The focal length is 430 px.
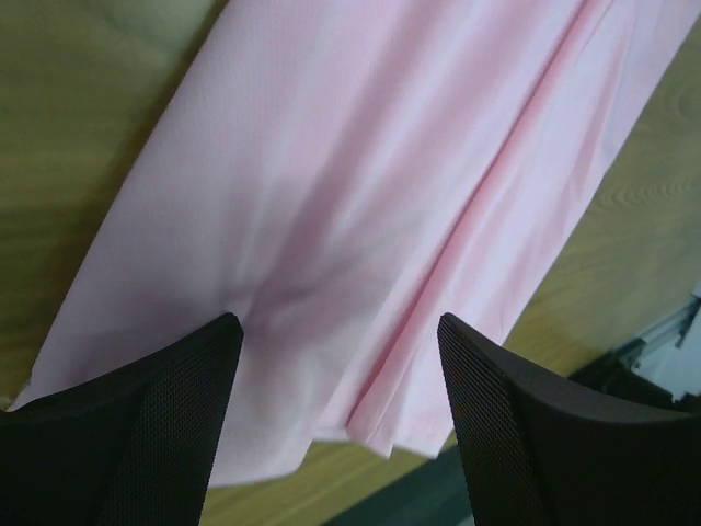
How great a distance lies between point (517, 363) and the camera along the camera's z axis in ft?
0.319

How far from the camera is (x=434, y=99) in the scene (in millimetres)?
166

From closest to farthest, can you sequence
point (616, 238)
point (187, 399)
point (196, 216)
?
1. point (187, 399)
2. point (196, 216)
3. point (616, 238)

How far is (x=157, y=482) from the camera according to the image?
0.291 feet

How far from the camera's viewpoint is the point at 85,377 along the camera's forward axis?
12.7cm

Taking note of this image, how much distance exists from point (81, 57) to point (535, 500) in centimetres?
13.1

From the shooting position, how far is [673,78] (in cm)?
29.7

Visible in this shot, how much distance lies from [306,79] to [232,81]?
0.023 m

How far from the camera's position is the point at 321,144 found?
0.471ft

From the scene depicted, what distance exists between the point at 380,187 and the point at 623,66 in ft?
0.588

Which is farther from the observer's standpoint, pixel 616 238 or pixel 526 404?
pixel 616 238

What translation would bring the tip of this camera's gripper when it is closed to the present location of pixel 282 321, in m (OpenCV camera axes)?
(-0.022, 0.004, 0.015)

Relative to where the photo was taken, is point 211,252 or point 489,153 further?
point 489,153

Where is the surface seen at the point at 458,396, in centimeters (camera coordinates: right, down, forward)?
(3.0, 3.6, 12.2)

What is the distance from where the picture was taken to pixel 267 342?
0.165 meters

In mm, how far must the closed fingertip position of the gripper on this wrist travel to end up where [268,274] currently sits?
29

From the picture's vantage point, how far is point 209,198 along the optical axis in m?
0.128

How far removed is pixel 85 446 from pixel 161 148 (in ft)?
0.256

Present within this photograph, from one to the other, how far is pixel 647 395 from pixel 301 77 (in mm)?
500

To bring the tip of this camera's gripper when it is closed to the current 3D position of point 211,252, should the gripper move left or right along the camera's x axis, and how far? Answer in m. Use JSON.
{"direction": "left", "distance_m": 0.039}

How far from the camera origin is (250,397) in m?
0.171

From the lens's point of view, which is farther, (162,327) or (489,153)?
(489,153)

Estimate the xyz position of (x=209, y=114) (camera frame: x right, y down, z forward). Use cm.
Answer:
(-4.0, -4.3, 11.8)

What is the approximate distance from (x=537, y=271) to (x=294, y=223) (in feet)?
0.630

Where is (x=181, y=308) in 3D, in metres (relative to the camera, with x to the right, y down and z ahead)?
(-0.055, 0.013, 0.137)

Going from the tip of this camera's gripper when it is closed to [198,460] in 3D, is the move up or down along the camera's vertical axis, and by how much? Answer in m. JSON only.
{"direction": "down", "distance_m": 0.034}

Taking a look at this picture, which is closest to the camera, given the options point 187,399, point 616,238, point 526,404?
point 526,404
